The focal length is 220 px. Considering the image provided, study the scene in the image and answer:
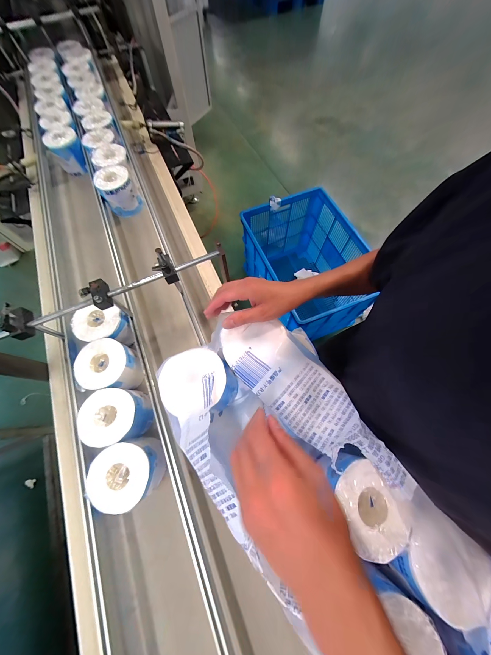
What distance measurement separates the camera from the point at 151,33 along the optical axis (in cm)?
155.6

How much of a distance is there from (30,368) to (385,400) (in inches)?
29.67

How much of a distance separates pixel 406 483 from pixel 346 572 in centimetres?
16.9

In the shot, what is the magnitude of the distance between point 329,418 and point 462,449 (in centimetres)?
14.9

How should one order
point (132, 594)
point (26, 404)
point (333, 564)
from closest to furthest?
point (333, 564), point (132, 594), point (26, 404)

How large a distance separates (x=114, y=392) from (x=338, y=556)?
1.500 ft

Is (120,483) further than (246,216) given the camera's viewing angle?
No

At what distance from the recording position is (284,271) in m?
2.053

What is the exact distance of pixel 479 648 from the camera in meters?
0.259

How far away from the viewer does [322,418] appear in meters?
0.326

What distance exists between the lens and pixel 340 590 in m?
0.160

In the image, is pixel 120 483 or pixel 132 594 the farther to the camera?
pixel 132 594

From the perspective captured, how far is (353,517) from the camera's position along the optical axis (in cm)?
29.4

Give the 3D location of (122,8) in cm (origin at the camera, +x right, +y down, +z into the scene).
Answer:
(-87.1, -225.2, 155.2)

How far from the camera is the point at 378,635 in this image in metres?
0.151

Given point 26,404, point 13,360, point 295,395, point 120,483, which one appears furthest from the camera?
point 26,404

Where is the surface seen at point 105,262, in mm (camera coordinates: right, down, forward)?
(-470, -216, 736)

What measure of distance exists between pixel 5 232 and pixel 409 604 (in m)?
2.745

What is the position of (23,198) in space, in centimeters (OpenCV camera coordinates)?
(-87.5, -50.9, 86.8)

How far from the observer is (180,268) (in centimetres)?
45.3

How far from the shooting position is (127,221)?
2.574ft

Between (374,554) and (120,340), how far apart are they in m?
0.607

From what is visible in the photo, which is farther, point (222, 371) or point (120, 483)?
point (120, 483)
